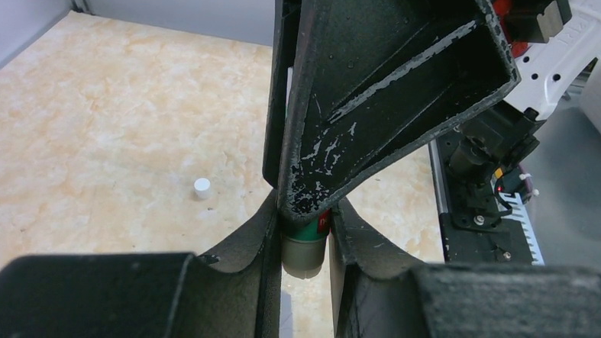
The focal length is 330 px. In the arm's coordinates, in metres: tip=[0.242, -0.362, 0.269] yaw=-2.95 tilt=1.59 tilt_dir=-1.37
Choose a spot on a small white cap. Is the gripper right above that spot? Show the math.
Small white cap: pixel (201, 183)
Where the gripper would land: (307, 197)
Error right in the image: about -0.116 m
Error up in the image: about 0.163 m
Image right, in the arm's axes = (cos(yaw), sin(yaw)) = (cos(-2.95), sin(-2.95)) = (-0.982, -0.190)
Image up, in the arm's axes = (-sin(yaw), cos(yaw)) = (0.190, -0.982)
Move = error right * image right + error up * image up = -0.116 * (-0.982, -0.190) + 0.163 * (0.190, -0.982) = (0.145, -0.138) m
New position = tip + move = (0.242, -0.362) + (0.145, -0.138) = (0.387, -0.500) m
Length of the move = sqrt(0.145^2 + (-0.138)^2) = 0.200 m
Lined up (within 0.02 m)? 0.200 >= 0.02, so no
